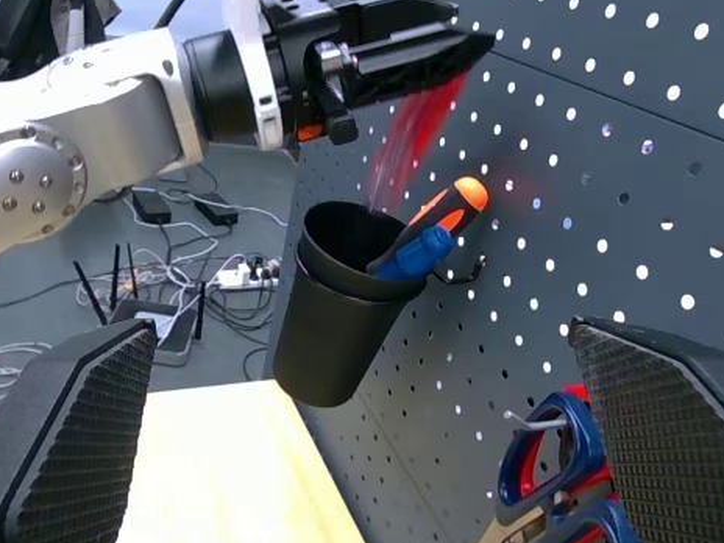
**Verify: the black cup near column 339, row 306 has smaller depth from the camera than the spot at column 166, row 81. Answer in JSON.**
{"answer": false}

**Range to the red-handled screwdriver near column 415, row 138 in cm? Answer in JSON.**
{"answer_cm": 33.7}

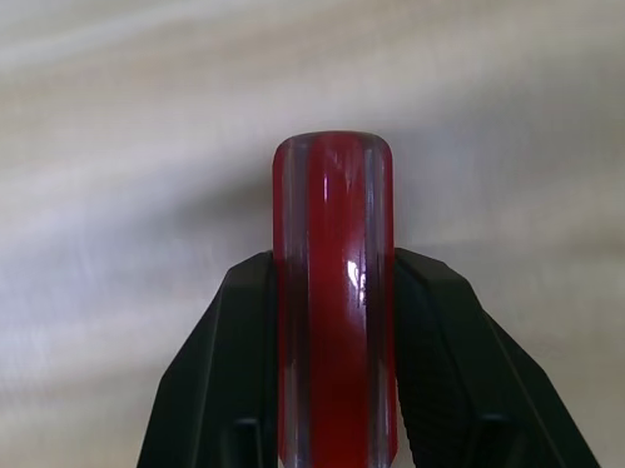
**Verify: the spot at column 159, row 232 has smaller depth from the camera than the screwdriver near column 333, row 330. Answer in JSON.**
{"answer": false}

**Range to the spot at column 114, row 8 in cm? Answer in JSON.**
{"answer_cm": 10.7}

